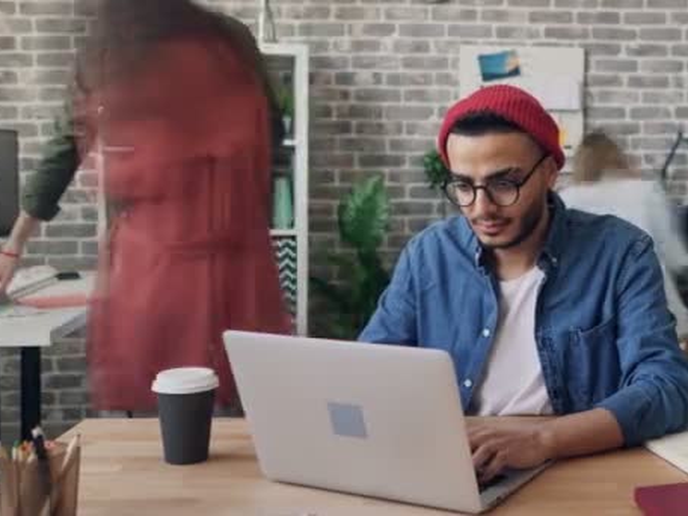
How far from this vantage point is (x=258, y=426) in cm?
124

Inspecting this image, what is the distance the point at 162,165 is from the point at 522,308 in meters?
0.93

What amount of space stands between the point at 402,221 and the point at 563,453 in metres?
3.03

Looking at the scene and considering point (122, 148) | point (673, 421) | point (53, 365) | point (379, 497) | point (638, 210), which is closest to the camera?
point (379, 497)

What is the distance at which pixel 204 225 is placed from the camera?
7.20ft

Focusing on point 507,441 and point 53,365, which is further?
point 53,365

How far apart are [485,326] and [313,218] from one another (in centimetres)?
265

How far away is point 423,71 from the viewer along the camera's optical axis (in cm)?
425

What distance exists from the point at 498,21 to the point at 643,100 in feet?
2.57

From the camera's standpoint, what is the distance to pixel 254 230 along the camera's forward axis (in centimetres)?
227

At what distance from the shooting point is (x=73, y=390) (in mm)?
4216

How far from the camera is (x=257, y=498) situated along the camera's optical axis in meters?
1.18

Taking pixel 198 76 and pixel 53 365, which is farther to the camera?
pixel 53 365

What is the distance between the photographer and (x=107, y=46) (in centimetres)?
211

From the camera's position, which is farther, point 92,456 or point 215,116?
point 215,116

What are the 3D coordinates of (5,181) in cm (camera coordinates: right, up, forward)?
(-114, 26, 316)

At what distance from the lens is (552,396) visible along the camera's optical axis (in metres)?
1.62

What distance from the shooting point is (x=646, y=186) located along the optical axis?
3530 millimetres

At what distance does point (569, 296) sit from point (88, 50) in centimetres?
124

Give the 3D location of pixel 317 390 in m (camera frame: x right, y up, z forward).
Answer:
(-0.03, -0.16, 1.14)

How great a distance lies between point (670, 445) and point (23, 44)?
11.8 ft

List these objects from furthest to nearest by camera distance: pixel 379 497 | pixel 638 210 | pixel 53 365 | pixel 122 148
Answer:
1. pixel 53 365
2. pixel 638 210
3. pixel 122 148
4. pixel 379 497

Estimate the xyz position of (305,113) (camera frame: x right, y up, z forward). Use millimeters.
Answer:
(-161, 604, 3879)
